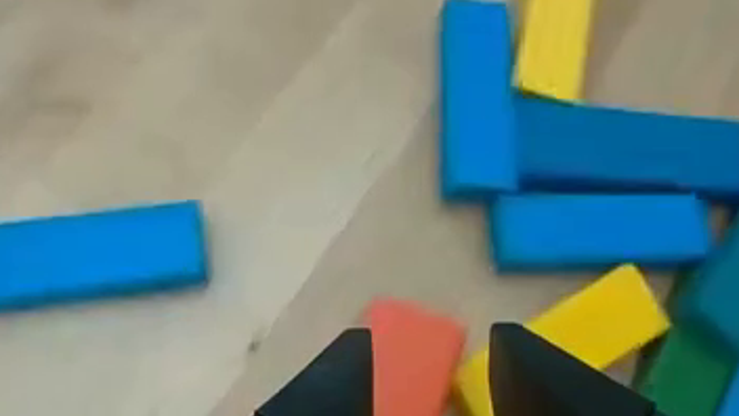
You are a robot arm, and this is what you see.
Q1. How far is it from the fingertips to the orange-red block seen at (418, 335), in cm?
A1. About 8.8cm

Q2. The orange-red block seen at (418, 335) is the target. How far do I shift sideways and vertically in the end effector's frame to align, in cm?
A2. 0.7cm right and 3.5cm down

